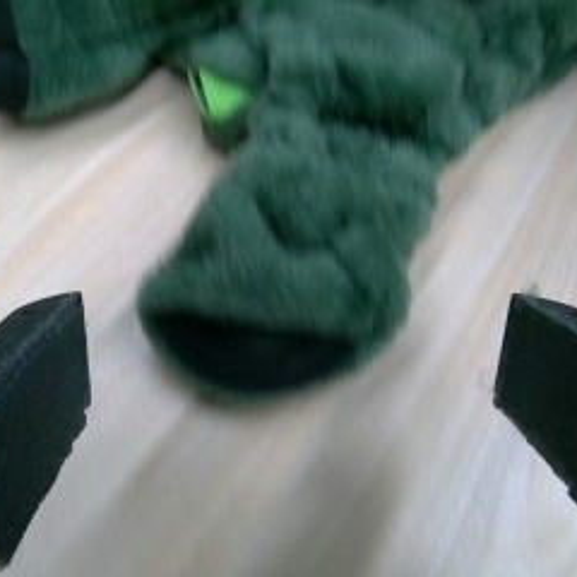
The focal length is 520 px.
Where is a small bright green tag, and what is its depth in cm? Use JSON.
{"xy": [219, 94], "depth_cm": 16.3}
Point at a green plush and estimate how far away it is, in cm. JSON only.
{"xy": [352, 90], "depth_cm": 15.2}
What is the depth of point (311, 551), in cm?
11.6
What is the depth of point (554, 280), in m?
0.153
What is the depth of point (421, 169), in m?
0.147
